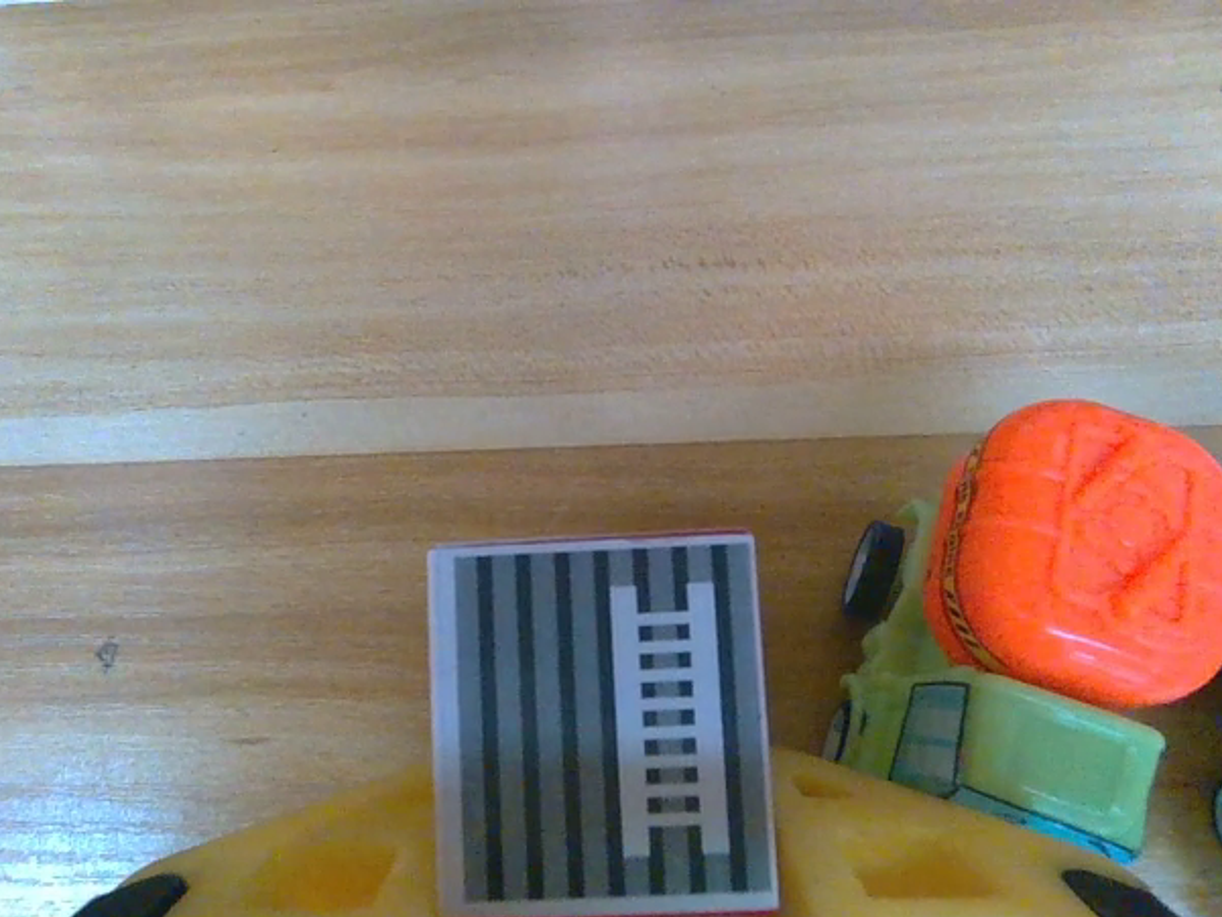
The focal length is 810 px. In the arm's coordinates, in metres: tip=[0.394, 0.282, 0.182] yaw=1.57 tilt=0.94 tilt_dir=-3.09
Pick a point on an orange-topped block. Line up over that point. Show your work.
Orange-topped block: at (1082, 564)
Going straight down, the gripper lands at: (615, 792)
Error right in the picture ≈ 0.045 m
Error up in the picture ≈ 0.016 m
Picture right, in the arm's axes = (cos(yaw), sin(yaw)) = (cos(1.57), sin(1.57)) = (0.001, 1.000)
Picture up, in the arm's axes = (-sin(yaw), cos(yaw)) = (-1.000, 0.001)
Move = error right × picture right + error up × picture up = 0.045 × (0.001, 1.000) + 0.016 × (-1.000, 0.001) = (-0.016, 0.045) m
New position = tip + move = (0.394, 0.282) + (-0.016, 0.045) = (0.378, 0.327) m
Distance to move = √((-0.016)² + 0.045²) = 0.048 m
Already lined up (within 0.02 m)? 0.048 ≥ 0.02, so no
